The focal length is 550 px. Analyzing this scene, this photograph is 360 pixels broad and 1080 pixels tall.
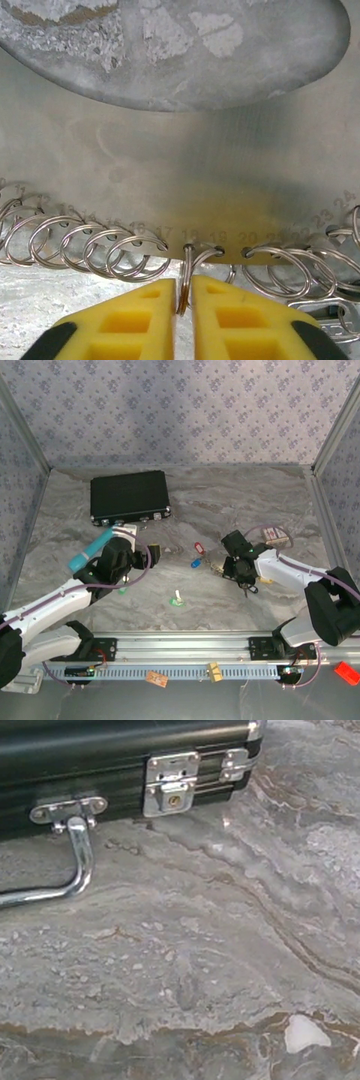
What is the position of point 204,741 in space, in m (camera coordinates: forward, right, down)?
(0.262, 0.012, -0.075)

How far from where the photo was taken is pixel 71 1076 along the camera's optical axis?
223 millimetres

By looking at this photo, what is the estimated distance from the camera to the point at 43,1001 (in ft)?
0.787

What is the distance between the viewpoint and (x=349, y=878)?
29.6cm

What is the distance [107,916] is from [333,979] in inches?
4.50

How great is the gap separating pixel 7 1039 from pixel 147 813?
0.129 m

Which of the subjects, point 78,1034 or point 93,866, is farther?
point 93,866

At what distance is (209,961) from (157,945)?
2.6 cm

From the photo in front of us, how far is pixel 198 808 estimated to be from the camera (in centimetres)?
31.3

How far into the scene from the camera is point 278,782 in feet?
1.089

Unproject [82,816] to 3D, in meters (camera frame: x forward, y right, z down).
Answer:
(0.262, -0.045, -0.039)

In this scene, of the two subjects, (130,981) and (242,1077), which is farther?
(130,981)

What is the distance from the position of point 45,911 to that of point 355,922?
0.157 metres

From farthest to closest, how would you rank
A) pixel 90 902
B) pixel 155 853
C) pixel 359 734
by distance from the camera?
pixel 359 734, pixel 155 853, pixel 90 902

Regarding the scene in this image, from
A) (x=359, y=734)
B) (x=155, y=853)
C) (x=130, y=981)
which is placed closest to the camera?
(x=130, y=981)

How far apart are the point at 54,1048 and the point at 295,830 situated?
6.97 inches

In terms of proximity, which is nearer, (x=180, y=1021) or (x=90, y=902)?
(x=180, y=1021)

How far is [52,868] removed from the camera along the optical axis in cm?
27.8

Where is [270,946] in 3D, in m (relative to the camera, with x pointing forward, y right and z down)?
(0.267, 0.045, 0.023)

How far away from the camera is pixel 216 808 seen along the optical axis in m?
0.314

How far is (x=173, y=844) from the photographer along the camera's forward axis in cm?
29.6

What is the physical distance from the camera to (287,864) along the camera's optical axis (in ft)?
0.973

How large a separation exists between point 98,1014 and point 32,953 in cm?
4.3
